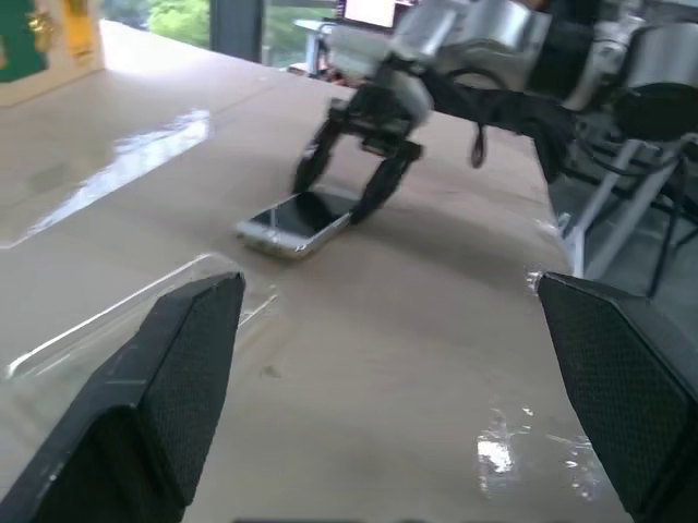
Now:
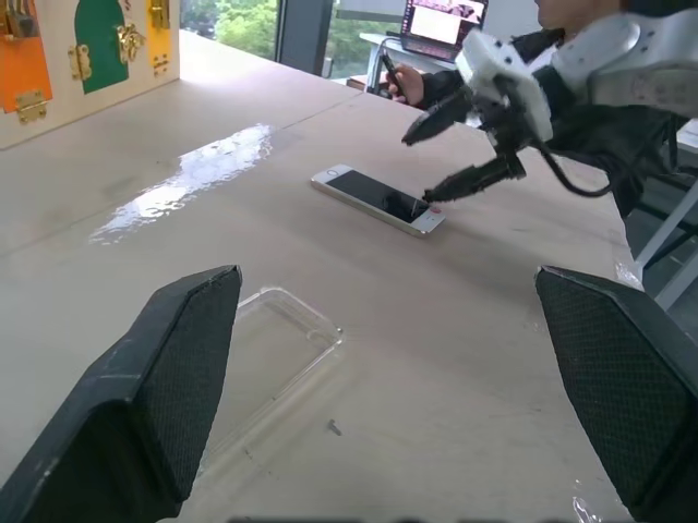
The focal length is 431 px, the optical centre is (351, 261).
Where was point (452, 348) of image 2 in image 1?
[383, 299]
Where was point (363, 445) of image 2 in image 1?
[299, 387]
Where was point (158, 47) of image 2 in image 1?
[78, 36]
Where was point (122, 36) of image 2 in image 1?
[36, 24]
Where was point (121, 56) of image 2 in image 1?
[37, 45]
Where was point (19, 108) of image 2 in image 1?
out of view
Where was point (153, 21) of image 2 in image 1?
[69, 8]
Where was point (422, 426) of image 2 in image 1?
[355, 367]
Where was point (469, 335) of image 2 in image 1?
[399, 286]
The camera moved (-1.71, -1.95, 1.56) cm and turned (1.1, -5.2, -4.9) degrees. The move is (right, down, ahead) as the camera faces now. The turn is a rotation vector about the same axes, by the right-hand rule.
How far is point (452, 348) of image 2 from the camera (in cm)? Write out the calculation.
Match in image 1: (383, 299)
Lens distortion: small
Corrected for the turn = (383, 299) rotated by (-1.1, 5.2, 4.9) degrees = (419, 312)
Shift in y = 312 - 348 = -36 px
Pixels from centre = 312 - 261 = 51 px
Depth = (focal length · move down - pixels from centre · move ahead) / shift = (431 · (-1.95) - 51 · 1.56) / (-36) = (-840.45 - 79.56) / (-36) = -920.01 / (-36) = 25.6 cm
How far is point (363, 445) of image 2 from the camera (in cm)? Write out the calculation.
Match in image 1: (299, 387)
Lens distortion: small
Corrected for the turn = (299, 387) rotated by (-1.1, 5.2, 4.9) degrees = (327, 392)
Shift in y = 392 - 445 = -53 px
Pixels from centre = 392 - 261 = 131 px
Depth = (focal length · move down - pixels from centre · move ahead) / shift = (431 · (-1.95) - 131 · 1.56) / (-53) = (-840.45 - 204.36) / (-53) = -1044.81 / (-53) = 19.7 cm
